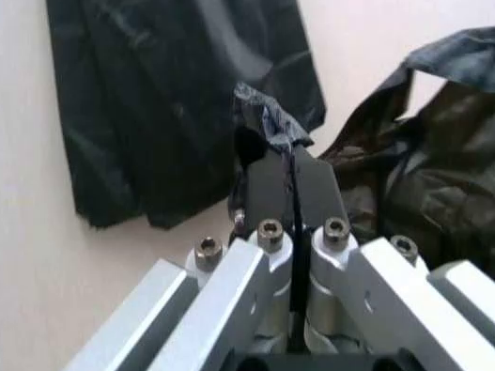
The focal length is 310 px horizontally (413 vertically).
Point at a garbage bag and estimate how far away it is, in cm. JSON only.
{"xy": [169, 14], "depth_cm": 35.8}
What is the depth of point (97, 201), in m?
0.36
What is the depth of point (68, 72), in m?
0.34
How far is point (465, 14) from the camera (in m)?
0.74
